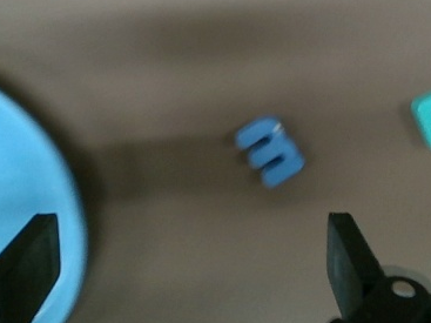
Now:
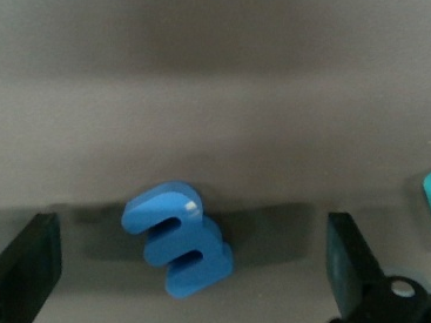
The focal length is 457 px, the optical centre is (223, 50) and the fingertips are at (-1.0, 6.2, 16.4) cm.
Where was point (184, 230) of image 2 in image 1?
[273, 143]
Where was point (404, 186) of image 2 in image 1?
[399, 107]
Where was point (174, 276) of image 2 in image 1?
[266, 174]
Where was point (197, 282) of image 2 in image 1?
[282, 176]
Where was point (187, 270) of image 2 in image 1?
[275, 169]
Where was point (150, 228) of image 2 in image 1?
[253, 144]
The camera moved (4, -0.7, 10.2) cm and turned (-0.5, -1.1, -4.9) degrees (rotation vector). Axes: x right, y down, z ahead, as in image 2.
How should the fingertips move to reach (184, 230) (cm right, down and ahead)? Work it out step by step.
Match in image 1: (273, 143)
Lens distortion: small
Without the rotation = (273, 143) rotated by (0.5, 1.1, 4.9) degrees = (274, 143)
Disparity in x = 274 - 184 = 90 px
Pixels from centre = 274 - 223 = 51 px
Depth = (focal length · move right - pixels from centre · move ahead) / disparity = (457 · 4 - 51 · 10.2) / 90 = (1828 - 520.2) / 90 = 1307.8 / 90 = 14.5 cm
Right of the camera = (x - centre x) · depth / focal length = (184 - 223) · 14.5 / 457 = -1.2 cm
Down from the camera = (y - centre y) · depth / focal length = (230 - 50) · 14.5 / 457 = 5.7 cm
From the fingertips = (right, down, depth) - fingertips = (-1.2, 5.7, 14.5) - (-1.0, 6.2, 16.4) = (-0.2, -0.5, -1.9) cm
Between the fingers? yes
